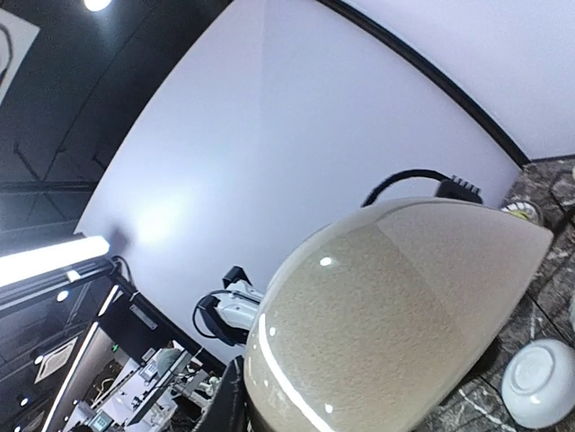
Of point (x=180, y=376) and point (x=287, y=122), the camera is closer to point (x=287, y=122).
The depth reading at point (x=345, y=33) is 715 millimetres.
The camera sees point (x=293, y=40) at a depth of 732 millimetres.
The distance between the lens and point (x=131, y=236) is 831 millimetres.
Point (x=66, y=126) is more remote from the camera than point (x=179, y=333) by 1686 millimetres.
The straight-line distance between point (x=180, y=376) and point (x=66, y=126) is 2825 millimetres.
